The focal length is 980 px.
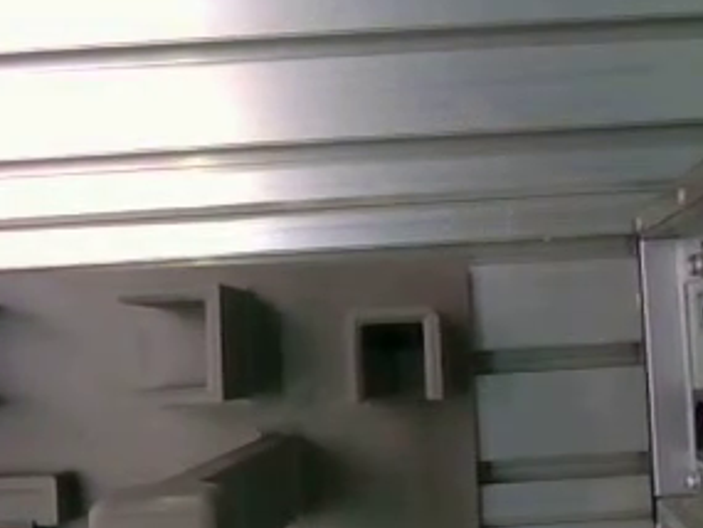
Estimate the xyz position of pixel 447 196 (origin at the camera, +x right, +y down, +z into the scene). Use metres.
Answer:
(0.036, -0.025, 0.358)

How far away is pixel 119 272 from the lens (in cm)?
36.6

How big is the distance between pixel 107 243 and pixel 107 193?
0.018 metres

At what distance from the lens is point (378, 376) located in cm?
33.4

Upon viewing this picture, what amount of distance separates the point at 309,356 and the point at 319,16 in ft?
0.412

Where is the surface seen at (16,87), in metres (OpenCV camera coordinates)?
(-0.122, -0.065, 0.383)

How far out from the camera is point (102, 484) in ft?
1.181

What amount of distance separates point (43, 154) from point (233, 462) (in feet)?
0.536

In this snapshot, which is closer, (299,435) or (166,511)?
(166,511)

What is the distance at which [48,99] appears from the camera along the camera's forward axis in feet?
1.249

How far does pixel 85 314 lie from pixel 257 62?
111 millimetres

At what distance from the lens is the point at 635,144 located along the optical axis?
1.150 ft

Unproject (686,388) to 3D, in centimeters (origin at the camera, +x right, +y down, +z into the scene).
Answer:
(11.7, 4.4, 32.8)

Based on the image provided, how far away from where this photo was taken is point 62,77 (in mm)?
381

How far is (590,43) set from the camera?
0.356m

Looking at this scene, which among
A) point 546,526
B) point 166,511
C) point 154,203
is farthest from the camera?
point 154,203

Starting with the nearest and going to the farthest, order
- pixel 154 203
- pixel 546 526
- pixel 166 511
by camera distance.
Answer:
1. pixel 166 511
2. pixel 546 526
3. pixel 154 203

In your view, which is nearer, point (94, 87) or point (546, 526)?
point (546, 526)

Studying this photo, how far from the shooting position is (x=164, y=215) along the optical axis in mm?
371

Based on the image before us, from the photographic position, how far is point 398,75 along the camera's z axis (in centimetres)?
36.4

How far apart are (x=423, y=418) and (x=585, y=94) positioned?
0.132 meters

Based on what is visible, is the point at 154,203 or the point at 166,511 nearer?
the point at 166,511

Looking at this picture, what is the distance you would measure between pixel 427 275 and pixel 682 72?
0.120 metres
